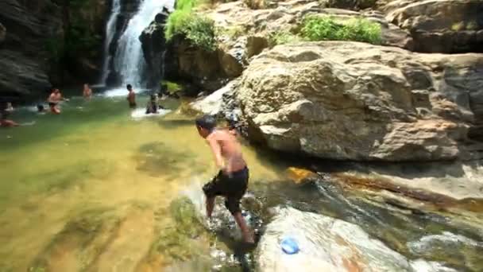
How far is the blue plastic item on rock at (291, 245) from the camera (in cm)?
418.8
